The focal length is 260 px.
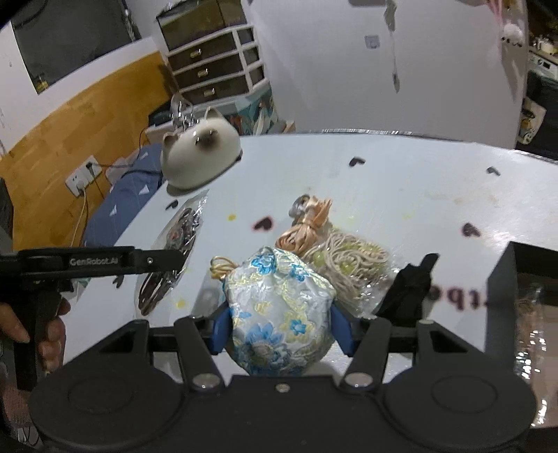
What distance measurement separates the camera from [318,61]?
0.880 m

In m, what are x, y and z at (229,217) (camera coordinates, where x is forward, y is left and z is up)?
(0.404, 0.088, 0.039)

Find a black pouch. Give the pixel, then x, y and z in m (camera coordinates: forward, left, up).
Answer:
[408, 293], at (0.214, -0.112, -0.047)

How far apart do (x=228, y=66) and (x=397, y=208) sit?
851 mm

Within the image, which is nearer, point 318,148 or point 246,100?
point 318,148

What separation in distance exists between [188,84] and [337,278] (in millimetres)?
1041

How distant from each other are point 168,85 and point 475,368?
1.513 metres

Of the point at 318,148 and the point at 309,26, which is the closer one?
the point at 318,148

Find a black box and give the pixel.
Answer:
(520, 289)

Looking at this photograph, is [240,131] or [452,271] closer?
[452,271]

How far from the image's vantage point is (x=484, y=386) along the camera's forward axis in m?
0.042

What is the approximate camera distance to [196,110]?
91.8cm

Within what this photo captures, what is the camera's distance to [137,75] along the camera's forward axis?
90.6cm

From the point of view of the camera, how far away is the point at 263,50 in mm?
898

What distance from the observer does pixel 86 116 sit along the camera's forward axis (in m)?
0.741

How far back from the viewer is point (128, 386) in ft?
0.152

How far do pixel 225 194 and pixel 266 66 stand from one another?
2.822 feet

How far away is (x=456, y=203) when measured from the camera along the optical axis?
12.34 inches

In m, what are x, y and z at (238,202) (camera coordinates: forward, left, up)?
(0.426, 0.078, 0.066)
